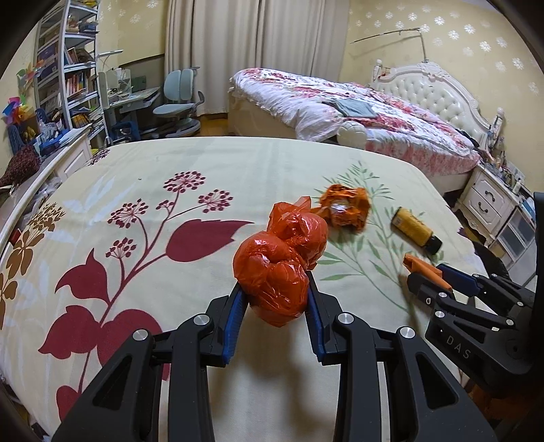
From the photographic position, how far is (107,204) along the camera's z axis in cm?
21.1

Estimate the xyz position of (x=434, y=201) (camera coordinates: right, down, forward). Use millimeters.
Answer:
(279, -46, 281)

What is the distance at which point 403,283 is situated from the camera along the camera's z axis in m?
0.163

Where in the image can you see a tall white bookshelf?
(71, 71)

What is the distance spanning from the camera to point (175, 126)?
6.515 ft

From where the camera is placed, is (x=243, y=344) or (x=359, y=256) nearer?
(x=243, y=344)

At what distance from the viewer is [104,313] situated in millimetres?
118

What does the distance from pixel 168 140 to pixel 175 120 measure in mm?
2206

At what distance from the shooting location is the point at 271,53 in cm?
200.5

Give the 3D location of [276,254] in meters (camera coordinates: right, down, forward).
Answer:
(0.002, 0.013, 0.102)

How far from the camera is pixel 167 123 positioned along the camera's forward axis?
2.073 metres

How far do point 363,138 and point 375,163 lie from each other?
0.770ft

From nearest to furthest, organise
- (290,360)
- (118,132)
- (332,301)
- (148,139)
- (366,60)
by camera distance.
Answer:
(332,301), (290,360), (118,132), (148,139), (366,60)

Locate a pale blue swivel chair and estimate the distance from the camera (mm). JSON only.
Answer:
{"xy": [178, 102], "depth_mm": 1870}

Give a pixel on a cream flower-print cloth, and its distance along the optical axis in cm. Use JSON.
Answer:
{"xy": [153, 210], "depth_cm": 20.9}

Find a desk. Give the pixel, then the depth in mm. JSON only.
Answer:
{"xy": [136, 99], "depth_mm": 1287}

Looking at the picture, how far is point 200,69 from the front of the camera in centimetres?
189.1

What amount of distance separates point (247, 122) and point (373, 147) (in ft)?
3.843

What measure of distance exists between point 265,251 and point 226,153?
0.261 meters

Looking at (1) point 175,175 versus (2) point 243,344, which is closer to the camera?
(2) point 243,344

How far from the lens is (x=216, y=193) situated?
0.237 meters

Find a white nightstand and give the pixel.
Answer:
(490, 200)

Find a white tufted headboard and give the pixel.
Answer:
(438, 91)
